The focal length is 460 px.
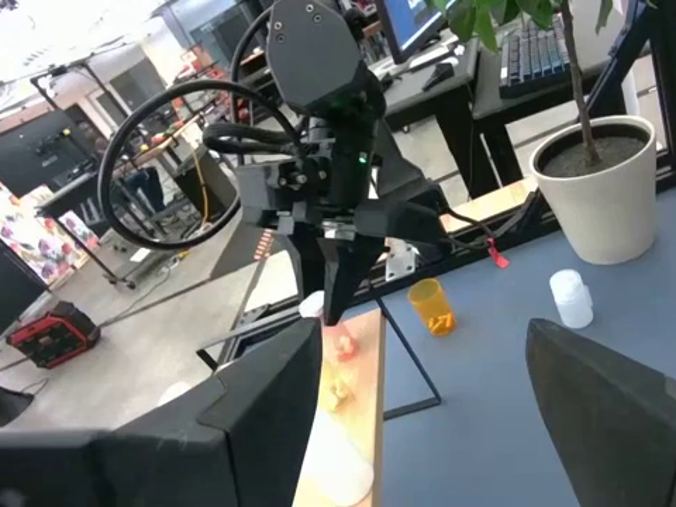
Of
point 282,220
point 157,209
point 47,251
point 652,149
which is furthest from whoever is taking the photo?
point 47,251

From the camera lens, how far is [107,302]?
420.3 centimetres

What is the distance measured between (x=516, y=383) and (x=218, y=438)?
1.517 ft

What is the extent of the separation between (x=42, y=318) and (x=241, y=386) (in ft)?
12.940

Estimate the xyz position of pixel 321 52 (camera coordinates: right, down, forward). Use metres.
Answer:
(-0.010, -0.132, 0.304)

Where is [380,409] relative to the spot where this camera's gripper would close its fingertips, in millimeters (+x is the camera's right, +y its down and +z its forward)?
(12, 98, 235)

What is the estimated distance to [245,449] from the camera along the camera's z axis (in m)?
0.064

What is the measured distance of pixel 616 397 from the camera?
6.7 centimetres

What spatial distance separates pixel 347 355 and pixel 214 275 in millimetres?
3184

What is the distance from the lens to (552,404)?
8.8 centimetres

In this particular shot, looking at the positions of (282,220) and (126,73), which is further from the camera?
(126,73)

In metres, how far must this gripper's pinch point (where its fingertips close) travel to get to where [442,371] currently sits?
0.446

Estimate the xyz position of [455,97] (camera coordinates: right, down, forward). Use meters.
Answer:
(0.250, -0.329, 0.947)

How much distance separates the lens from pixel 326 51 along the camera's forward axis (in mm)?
303

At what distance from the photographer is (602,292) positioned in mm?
489

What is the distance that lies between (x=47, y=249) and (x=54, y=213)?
142.6 cm

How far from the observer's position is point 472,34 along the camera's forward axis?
1.314 feet

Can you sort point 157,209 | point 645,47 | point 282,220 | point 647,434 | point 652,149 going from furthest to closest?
point 157,209
point 645,47
point 652,149
point 282,220
point 647,434

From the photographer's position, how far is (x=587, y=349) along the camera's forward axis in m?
0.081

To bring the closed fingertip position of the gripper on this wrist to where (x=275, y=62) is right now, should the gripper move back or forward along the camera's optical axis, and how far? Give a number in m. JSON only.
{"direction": "forward", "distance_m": 0.202}

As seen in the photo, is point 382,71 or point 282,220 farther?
point 382,71

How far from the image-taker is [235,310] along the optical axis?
2837mm

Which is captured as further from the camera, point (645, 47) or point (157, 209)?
point (157, 209)

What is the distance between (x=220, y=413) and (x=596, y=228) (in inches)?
20.57

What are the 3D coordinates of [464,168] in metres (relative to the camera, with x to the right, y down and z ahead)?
(0.296, -0.199, 1.044)

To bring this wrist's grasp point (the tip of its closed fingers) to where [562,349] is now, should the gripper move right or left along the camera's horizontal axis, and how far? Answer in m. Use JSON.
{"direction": "right", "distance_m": 0.022}

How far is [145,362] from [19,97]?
123.18 inches
